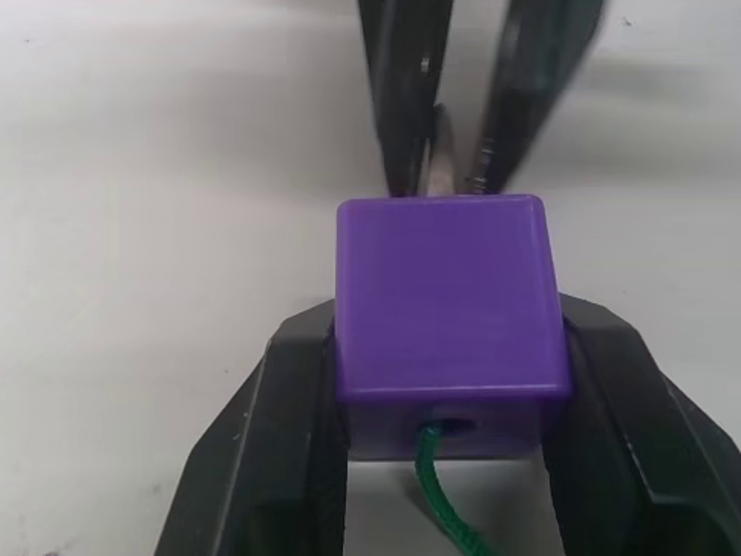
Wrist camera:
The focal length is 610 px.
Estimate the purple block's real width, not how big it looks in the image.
Approx. 29 millimetres

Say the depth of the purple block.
Approx. 78 millimetres

